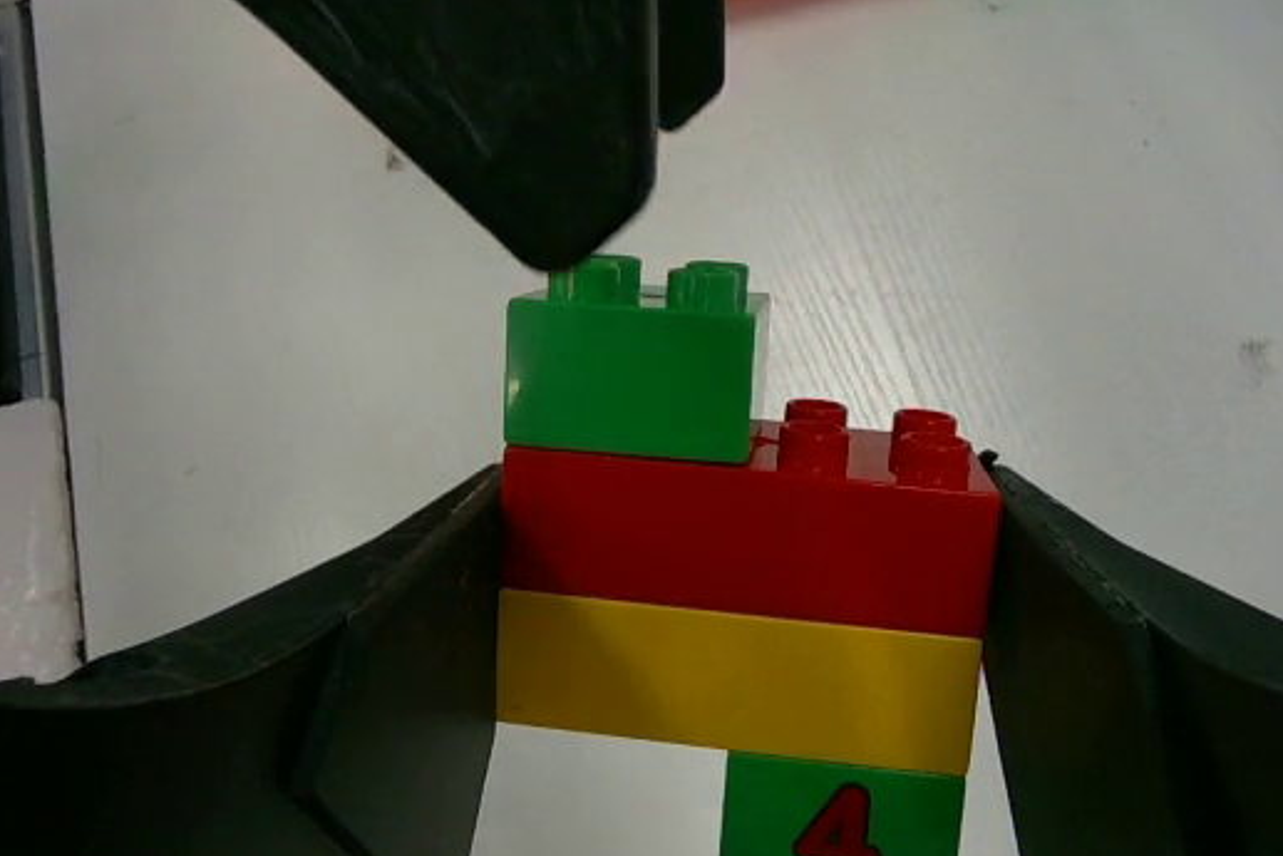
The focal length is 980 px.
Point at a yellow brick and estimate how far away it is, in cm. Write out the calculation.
Position in the image: (718, 681)
Endpoints: (500, 658), (974, 708)
Apparent size = √((974 − 500)² + (708 − 658)²) = 477 px
Real size ≈ 6.2 cm
Distance = focal length × real size ÷ apparent size = 980 × 6.2 ÷ 477 = 12.7 cm
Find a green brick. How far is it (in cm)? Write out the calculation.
Position in the image: (775, 800)
Endpoints: (724, 817), (958, 843)
Apparent size = √((958 − 724)² + (843 − 817)²) = 235 px
Real size ≈ 3.1 cm
Distance = focal length × real size ÷ apparent size = 980 × 3.1 ÷ 235 = 12.9 cm
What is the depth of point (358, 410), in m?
0.363
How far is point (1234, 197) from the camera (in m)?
0.408
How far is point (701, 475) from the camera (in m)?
0.123
